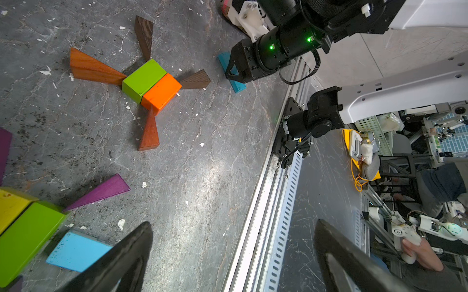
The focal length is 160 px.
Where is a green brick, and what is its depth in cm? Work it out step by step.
Location: (143, 78)
Opposite edges: (128, 95), (156, 62)
Span in pixels = √((156 - 128)² + (95 - 62)²) = 43 px
Real span ≈ 6.5 cm
Depth = focal length · real span / span in pixels = 160 · 6.5 / 43 = 24.2 cm
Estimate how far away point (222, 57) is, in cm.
36.7
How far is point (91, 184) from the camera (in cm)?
20.7
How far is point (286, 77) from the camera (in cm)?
53.5
